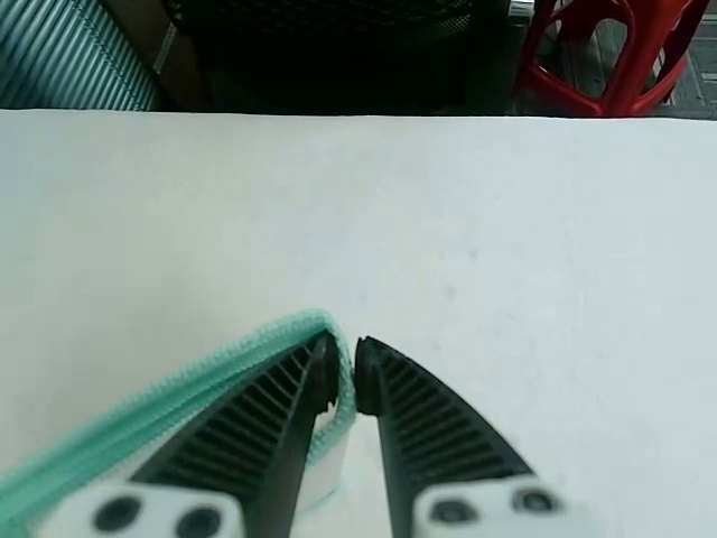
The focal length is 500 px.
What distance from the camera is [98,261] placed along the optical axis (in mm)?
367

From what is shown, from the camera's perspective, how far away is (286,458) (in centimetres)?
10.5

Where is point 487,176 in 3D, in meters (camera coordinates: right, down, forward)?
(0.089, -0.071, 0.385)

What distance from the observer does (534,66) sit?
1197 mm

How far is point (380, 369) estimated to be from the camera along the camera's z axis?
130 mm

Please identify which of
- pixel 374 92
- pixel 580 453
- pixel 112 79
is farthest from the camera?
pixel 112 79

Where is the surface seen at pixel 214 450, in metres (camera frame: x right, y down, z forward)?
(-0.029, 0.034, 0.095)

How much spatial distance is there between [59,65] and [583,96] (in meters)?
1.099

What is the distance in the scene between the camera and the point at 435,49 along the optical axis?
678 mm

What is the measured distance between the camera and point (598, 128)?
15.70 inches

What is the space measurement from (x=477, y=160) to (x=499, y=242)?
2.83 inches

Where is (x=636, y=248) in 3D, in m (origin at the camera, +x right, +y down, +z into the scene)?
(0.186, -0.015, 0.355)

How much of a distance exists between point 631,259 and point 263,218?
0.264m

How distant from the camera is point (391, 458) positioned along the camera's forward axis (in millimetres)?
99

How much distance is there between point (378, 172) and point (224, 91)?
47.9 centimetres

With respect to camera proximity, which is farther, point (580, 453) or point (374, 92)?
point (374, 92)

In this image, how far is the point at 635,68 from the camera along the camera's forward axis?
106.7 cm

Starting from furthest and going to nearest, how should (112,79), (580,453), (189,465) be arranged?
1. (112,79)
2. (580,453)
3. (189,465)

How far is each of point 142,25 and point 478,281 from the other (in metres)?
1.098

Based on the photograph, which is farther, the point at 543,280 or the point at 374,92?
the point at 374,92

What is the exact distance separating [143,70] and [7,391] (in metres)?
1.000

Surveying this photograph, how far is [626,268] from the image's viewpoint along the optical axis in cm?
34.9
